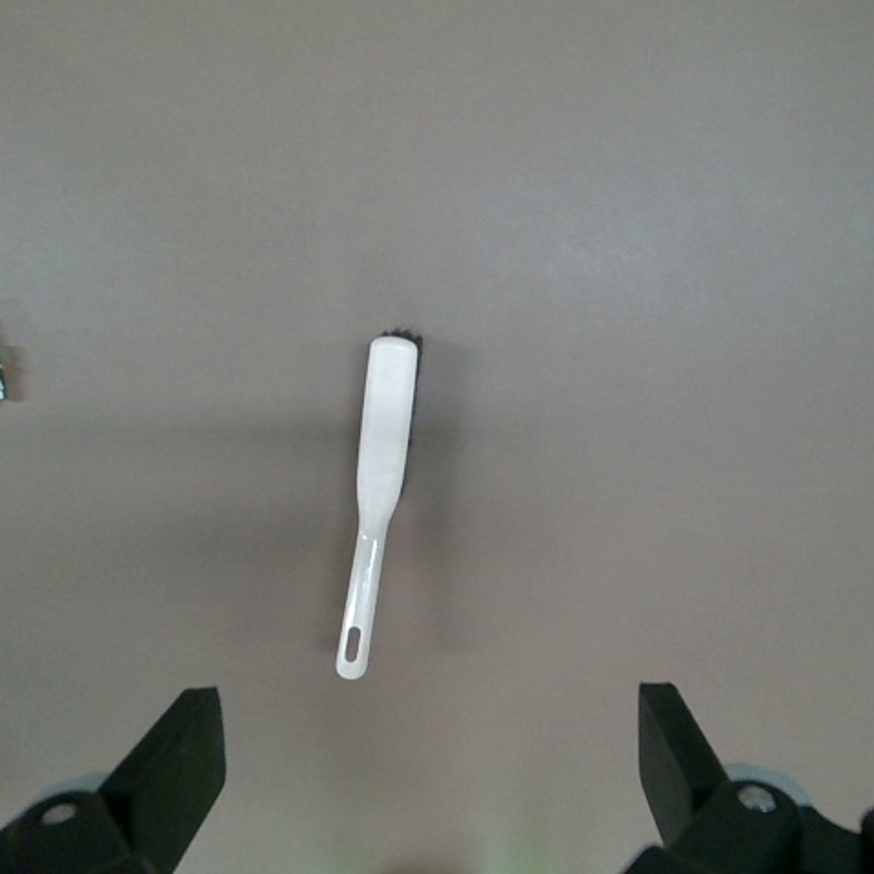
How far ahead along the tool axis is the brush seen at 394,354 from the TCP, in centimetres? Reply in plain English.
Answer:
The brush seen at 394,354 lies ahead of the gripper tips, along the gripper axis, by 41.2 cm.
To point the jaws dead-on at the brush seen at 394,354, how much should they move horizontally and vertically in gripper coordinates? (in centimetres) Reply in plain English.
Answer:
To center the brush seen at 394,354 on the tool axis, the gripper moves 5.2 cm to the left and 8.1 cm up.
